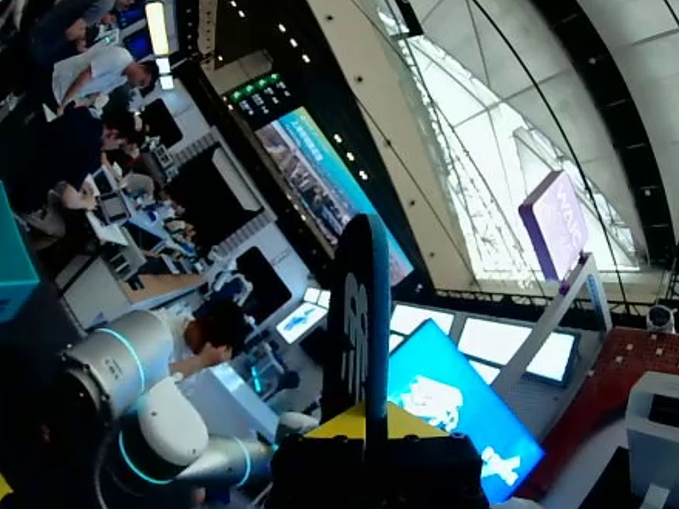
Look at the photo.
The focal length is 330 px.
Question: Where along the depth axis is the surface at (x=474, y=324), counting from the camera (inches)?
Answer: It's about 137.4 in away.

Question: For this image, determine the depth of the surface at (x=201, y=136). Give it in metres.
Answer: Roughly 5.990 m from the viewpoint.

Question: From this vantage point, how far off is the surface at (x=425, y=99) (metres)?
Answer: Approximately 4.882 m.

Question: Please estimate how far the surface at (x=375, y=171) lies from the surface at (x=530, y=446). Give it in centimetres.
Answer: approx 541.9 cm

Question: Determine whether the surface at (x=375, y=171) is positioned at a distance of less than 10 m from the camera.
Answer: Yes

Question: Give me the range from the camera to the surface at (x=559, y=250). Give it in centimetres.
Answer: 185.6 cm, roughly.

